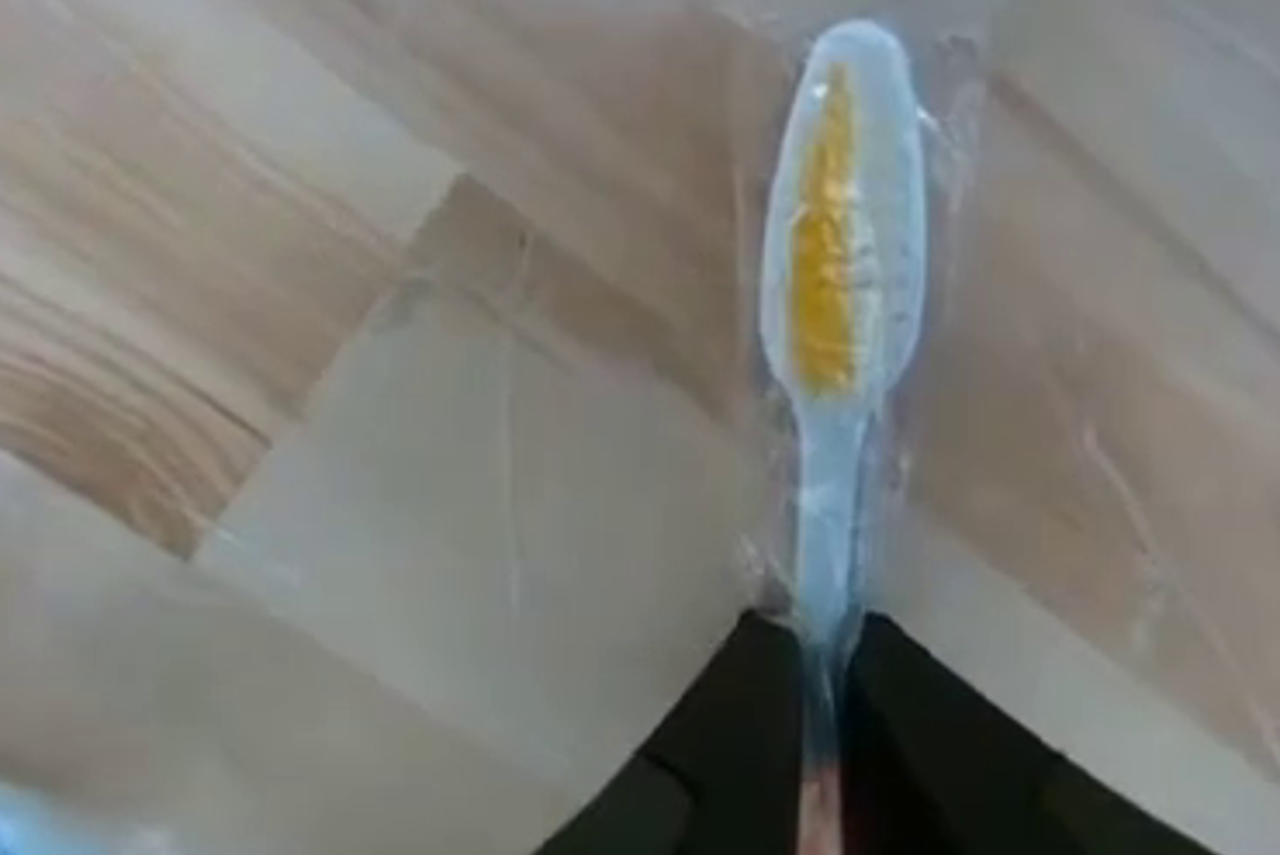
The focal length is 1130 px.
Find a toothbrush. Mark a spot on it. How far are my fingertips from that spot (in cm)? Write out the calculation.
Where the fingertips would meet: at (819, 660), depth ≈ 10.9 cm
Toothbrush: at (842, 219), depth ≈ 9.0 cm
Forward = object depth - fingertip depth = 9.0 - 10.9 = -1.9 cm
Right of the fingertips ≈ 0.0 cm
Down from the fingertips ≈ -3.9 cm
Distance = √(forward² + right² + down²) = √((-1.9)² + 0.0² + (-3.9)²) = 4.3 cm
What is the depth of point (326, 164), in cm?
8.5
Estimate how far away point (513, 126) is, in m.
0.086
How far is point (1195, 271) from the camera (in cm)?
9.6
